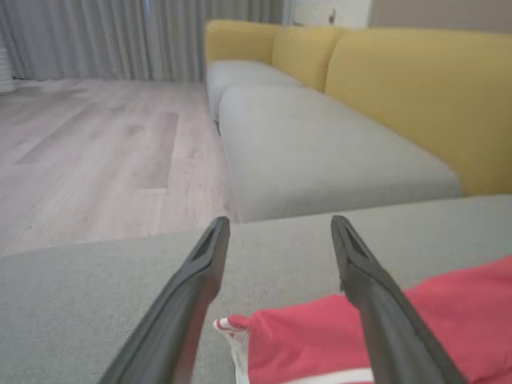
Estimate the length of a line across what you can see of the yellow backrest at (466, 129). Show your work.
True size ≈ 44.1 cm
Edges: (462, 183), (476, 32)
Apparent size = √((476 − 462)² + (183 − 32)²) = 152 px
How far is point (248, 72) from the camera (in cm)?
174.9
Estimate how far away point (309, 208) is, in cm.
54.7
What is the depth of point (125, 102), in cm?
219.5
